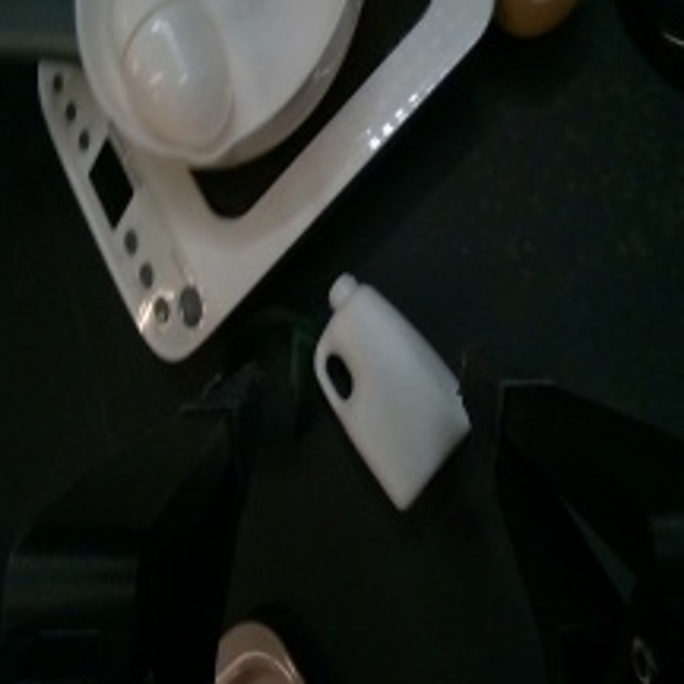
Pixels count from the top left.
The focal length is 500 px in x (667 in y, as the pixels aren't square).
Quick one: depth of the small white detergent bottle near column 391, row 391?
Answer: I'd estimate 19.3 cm.
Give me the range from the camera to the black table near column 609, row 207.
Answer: 20.1 cm or so.
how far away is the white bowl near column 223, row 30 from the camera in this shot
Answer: Around 20.6 cm.
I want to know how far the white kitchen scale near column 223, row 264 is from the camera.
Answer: Around 20.6 cm.
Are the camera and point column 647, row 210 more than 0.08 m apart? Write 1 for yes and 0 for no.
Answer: 1
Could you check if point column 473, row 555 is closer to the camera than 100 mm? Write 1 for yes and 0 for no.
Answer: 0
